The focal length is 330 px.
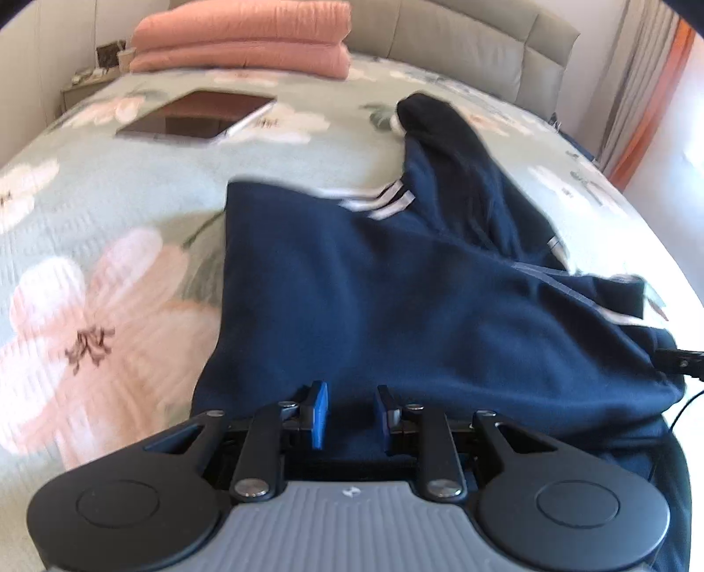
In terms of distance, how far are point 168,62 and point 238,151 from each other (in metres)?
0.605

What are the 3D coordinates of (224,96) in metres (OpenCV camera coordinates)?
(-0.228, -0.388, 0.465)

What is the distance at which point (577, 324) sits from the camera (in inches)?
9.34

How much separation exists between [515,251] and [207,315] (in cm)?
29.1

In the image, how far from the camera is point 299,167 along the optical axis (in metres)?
0.345

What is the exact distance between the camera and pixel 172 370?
176 millimetres

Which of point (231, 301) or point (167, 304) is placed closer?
point (231, 301)

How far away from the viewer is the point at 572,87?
1.304 m

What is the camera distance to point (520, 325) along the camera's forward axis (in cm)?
22.4

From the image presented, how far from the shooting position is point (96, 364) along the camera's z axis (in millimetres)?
162

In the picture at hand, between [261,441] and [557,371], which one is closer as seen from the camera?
[261,441]

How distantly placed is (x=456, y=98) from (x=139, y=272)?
3.607ft

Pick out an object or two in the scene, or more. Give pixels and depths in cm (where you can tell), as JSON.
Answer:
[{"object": "folded pink blanket", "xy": [242, 34]}, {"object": "navy sweatshirt", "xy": [396, 299], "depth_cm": 21.1}, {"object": "sleeve", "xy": [445, 131], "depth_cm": 41.4}, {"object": "orange curtain", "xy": [659, 111]}, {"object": "tablet", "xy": [198, 117], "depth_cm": 39.3}, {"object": "headboard", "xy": [462, 48], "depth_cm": 103.0}]

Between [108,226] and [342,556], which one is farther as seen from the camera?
[108,226]

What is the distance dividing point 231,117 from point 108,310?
1.200ft

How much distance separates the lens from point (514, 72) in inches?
43.84

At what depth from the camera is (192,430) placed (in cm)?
8.3

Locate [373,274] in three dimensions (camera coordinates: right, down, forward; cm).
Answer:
(1.5, -2.6, 22.3)
